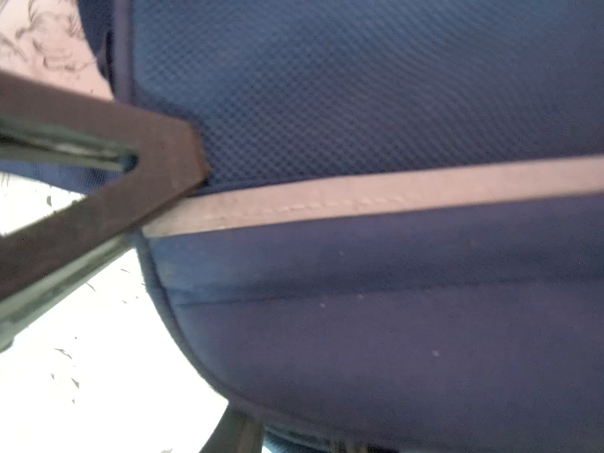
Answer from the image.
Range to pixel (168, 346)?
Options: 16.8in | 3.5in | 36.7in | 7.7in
7.7in
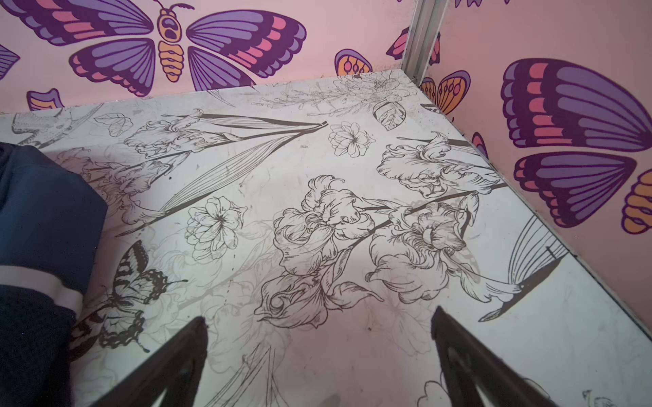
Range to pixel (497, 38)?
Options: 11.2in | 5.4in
11.2in
